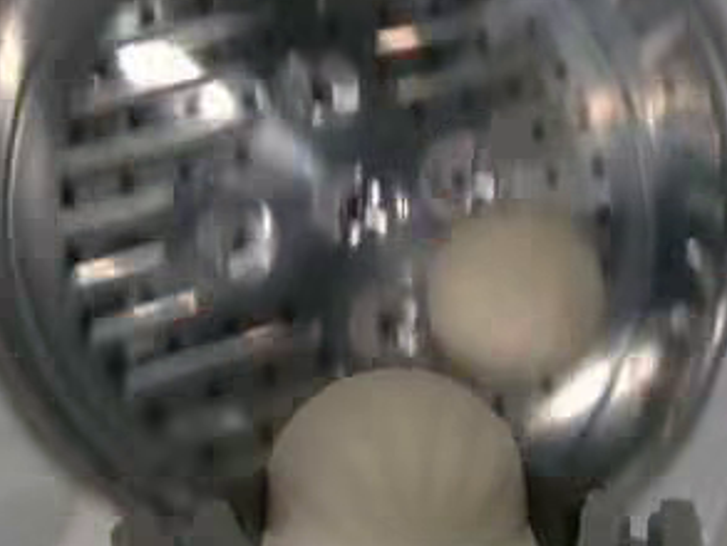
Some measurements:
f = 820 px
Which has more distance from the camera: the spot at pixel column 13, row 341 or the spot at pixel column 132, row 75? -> the spot at pixel column 132, row 75
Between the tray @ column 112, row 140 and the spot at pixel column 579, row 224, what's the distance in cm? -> 20.5 cm
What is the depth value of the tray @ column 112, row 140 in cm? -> 34.5 cm
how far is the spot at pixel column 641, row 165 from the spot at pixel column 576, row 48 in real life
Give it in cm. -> 6.1 cm
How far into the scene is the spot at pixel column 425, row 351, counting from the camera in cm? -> 35.7 cm
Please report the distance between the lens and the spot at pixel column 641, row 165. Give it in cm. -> 36.2 cm
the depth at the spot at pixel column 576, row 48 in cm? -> 37.4 cm
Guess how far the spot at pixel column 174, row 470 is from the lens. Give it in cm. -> 33.1 cm
